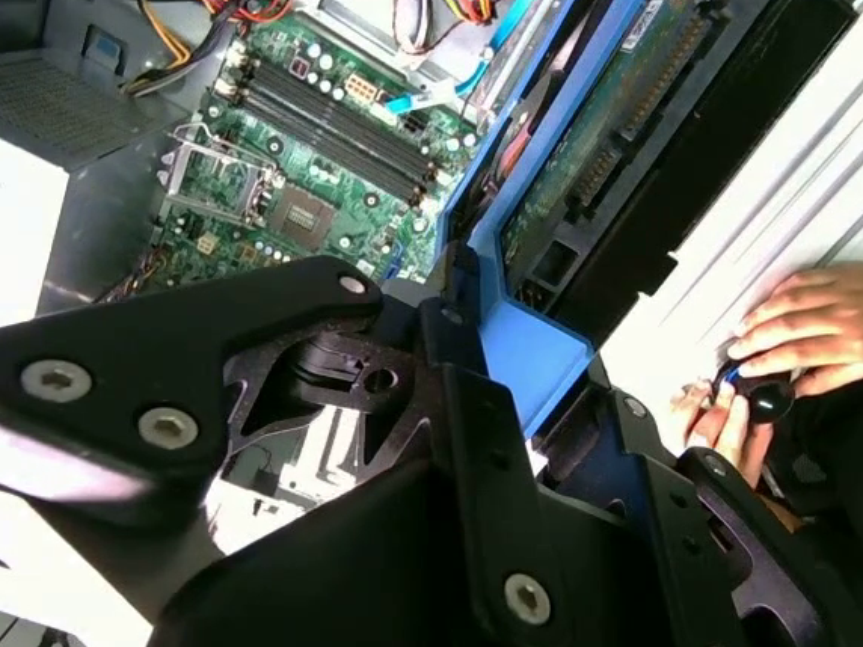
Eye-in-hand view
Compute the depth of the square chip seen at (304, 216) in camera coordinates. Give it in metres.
0.438 metres.
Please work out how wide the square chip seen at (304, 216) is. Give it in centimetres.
4.0 centimetres.
